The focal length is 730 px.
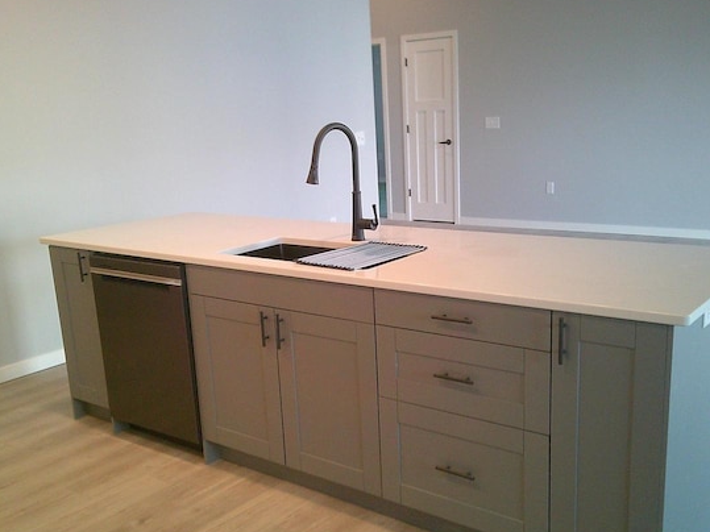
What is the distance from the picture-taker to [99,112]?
4.25 metres

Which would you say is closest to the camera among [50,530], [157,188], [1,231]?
[50,530]

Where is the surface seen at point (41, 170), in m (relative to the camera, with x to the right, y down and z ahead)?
(-1.72, -0.52, 3.99)

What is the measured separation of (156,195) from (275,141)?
1166 mm

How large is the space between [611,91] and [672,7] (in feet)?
2.89

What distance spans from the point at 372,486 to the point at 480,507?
399 millimetres

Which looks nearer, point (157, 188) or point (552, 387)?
point (552, 387)

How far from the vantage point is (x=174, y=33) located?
4629 mm

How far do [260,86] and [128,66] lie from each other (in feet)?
3.65

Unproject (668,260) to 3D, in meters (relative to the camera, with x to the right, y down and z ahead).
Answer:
(0.96, -0.02, 2.23)

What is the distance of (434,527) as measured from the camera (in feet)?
7.67

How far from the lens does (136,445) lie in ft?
10.2

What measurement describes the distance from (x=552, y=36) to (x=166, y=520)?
6.32 meters

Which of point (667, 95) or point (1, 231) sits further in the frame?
point (667, 95)

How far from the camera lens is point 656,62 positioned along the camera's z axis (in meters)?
6.81

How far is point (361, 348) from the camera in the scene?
2.30 metres

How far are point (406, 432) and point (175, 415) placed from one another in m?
1.10

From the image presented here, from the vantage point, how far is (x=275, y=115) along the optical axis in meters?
5.41

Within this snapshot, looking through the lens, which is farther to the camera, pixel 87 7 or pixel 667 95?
pixel 667 95

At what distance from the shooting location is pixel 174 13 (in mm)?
4615

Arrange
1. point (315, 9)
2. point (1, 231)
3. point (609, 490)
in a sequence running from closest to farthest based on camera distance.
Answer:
point (609, 490), point (1, 231), point (315, 9)

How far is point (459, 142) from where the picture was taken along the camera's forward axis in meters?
8.08

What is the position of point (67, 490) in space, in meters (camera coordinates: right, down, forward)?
(-1.09, 0.85, 2.74)
